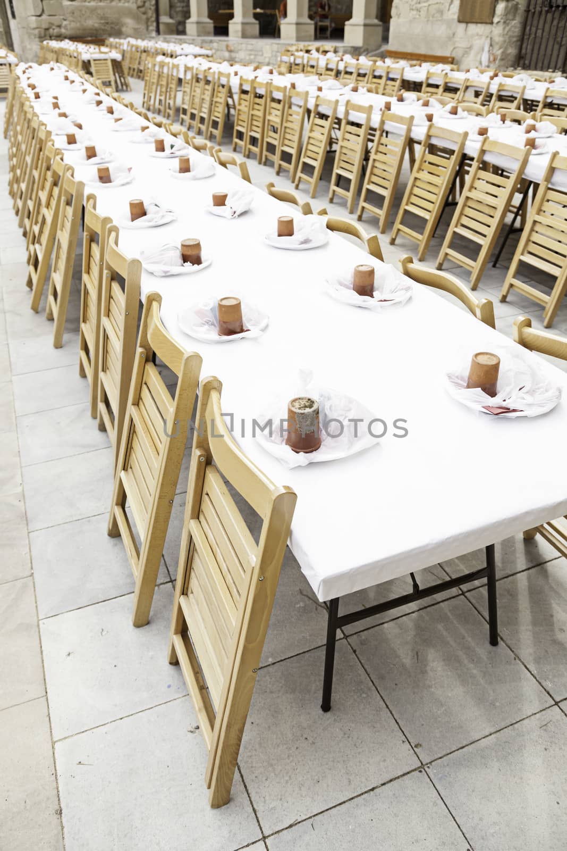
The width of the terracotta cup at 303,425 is 6 cm.
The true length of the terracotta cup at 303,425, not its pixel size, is 10 cm.
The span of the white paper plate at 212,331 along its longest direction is 20 cm.
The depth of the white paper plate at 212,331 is 191 cm.
